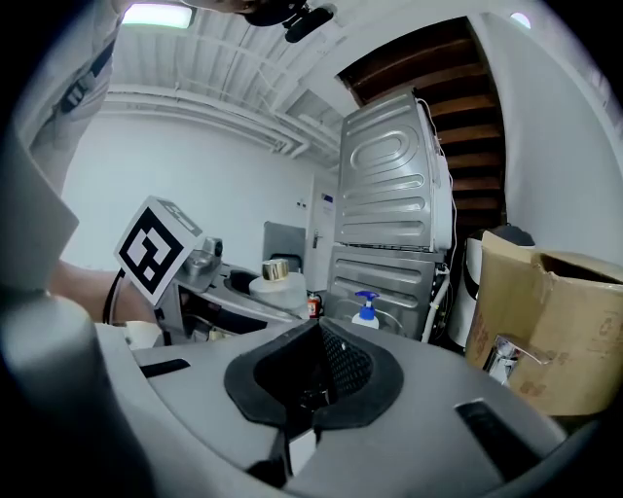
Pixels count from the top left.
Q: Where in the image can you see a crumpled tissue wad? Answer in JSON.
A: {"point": null}
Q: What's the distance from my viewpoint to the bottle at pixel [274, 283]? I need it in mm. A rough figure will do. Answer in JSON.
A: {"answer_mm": 150}
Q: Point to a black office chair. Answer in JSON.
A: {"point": null}
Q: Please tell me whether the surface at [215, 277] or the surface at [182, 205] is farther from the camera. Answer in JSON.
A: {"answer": "surface at [182, 205]"}
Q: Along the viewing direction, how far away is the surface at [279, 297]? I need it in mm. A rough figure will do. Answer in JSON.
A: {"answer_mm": 141}
